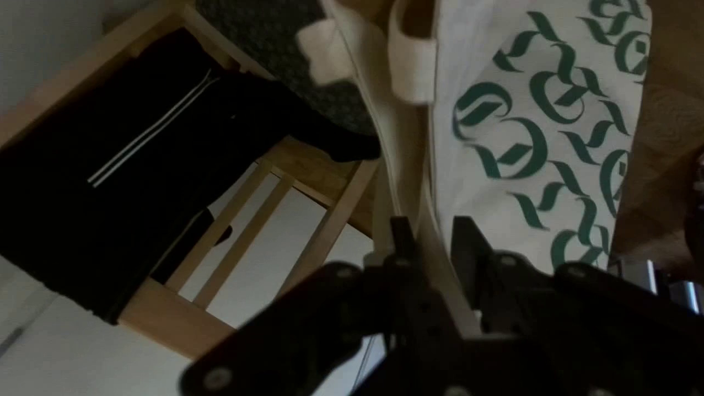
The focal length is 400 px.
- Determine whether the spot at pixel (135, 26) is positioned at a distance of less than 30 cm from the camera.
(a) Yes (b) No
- b
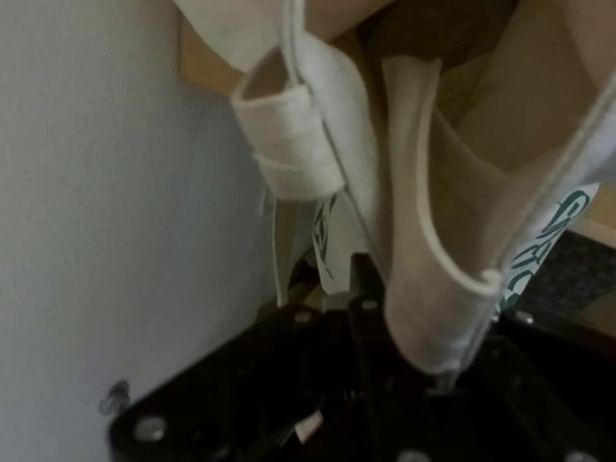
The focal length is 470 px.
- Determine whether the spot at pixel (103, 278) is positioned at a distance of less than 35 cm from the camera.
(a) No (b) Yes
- a
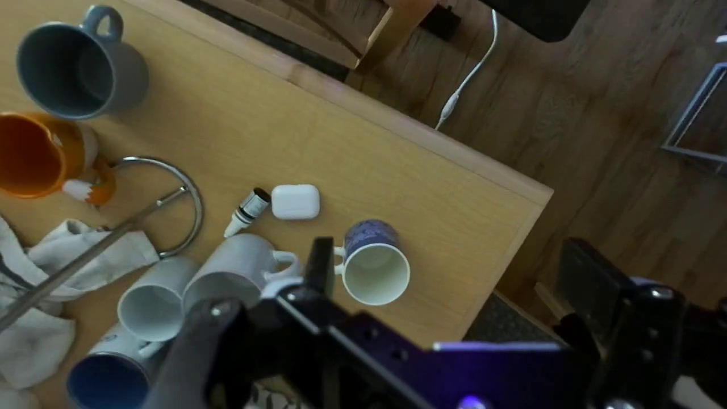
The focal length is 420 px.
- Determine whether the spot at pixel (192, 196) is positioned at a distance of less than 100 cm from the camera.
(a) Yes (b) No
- a
